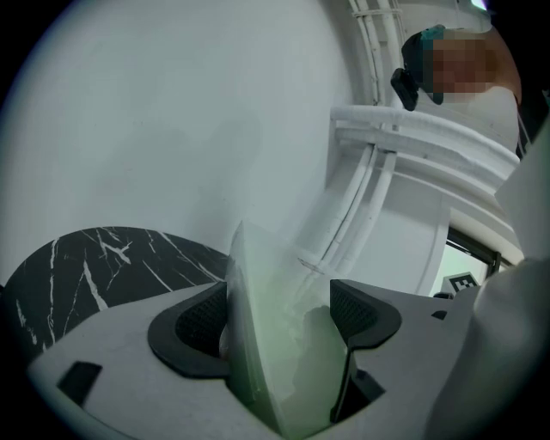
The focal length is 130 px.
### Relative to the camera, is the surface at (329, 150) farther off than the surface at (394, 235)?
Yes

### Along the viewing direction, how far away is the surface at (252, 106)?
Approx. 45.8 cm

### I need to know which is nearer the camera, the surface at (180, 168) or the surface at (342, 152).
The surface at (180, 168)

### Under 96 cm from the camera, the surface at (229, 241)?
Yes

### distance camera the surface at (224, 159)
Approx. 48.2 cm

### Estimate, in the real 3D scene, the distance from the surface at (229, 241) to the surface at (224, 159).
Approx. 39.4 cm

